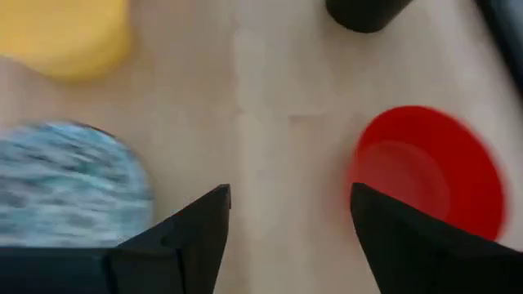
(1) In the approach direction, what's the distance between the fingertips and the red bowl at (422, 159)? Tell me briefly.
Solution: Approximately 127 mm.
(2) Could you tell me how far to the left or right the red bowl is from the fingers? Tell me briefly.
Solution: Maybe 135 mm right.
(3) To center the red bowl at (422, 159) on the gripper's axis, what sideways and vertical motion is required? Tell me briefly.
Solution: It's 135 mm right and 39 mm down.
